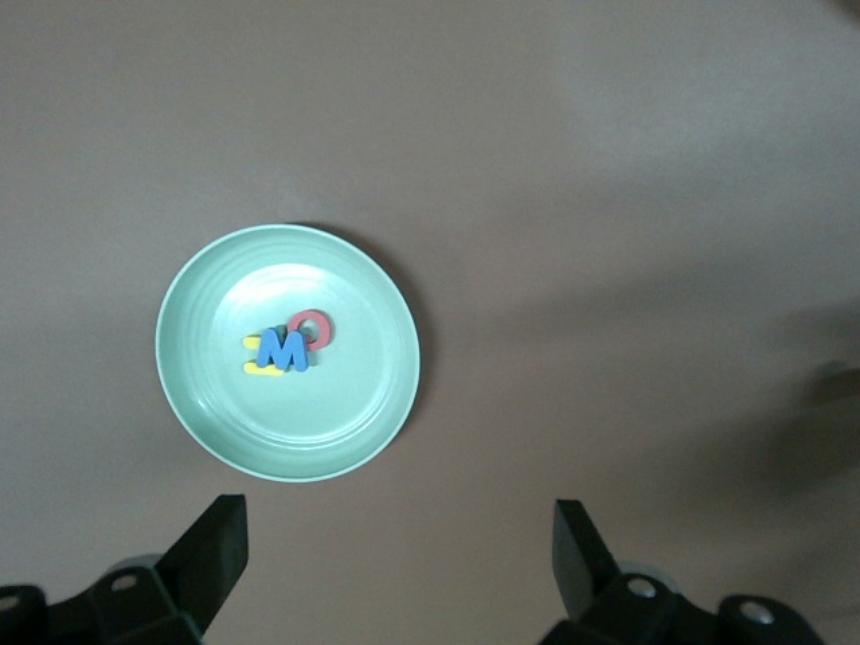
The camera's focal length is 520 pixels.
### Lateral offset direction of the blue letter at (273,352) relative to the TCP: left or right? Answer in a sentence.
With respect to the fingers, the blue letter at (273,352) is located on the left.

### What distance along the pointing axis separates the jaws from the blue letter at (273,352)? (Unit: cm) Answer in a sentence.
In the gripper's forward direction, the gap from the tips to the blue letter at (273,352) measures 23 centimeters.

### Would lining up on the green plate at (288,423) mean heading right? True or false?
false

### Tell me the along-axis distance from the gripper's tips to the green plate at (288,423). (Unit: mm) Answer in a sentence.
Only counting the approach direction, the green plate at (288,423) is forward of the fingertip plane by 253 millimeters.

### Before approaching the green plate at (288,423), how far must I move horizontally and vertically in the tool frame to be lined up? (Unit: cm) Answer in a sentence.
To center the green plate at (288,423) on the tool axis, the gripper moves 11 centimeters left and 4 centimeters down.

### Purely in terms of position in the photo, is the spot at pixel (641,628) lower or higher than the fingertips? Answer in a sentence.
In the photo, the spot at pixel (641,628) appears lower than the fingertips.

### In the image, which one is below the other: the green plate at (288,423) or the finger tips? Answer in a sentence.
In the image, the finger tips are below the green plate at (288,423).

